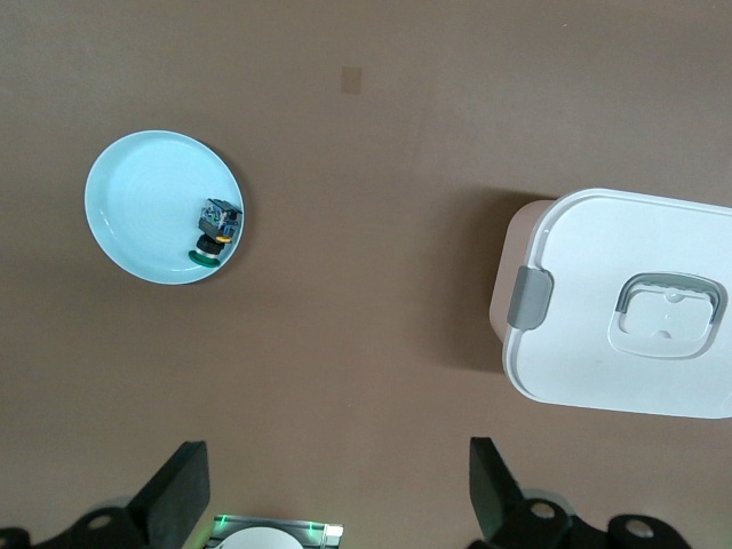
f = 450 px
To centre the green-topped switch by extending the frame, which side should I extend, right or left?
A) right B) left
Answer: B) left
In the camera's view, which direction should the gripper travel to reach the green-topped switch, left or right?
A) right B) left
Answer: B) left
